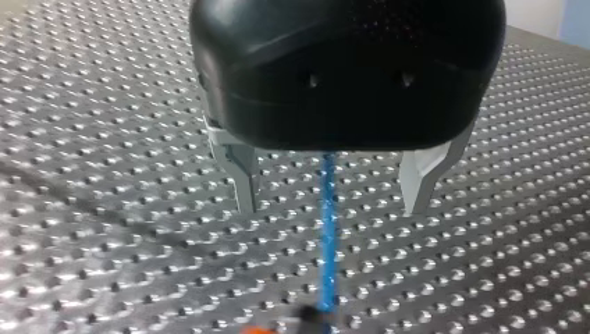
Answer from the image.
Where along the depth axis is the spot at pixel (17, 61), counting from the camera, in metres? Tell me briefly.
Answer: Close to 0.355 metres.
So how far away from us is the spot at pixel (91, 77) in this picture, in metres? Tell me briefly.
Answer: Approximately 0.359 metres.
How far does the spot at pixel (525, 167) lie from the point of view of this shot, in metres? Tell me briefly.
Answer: 0.385 metres or so.
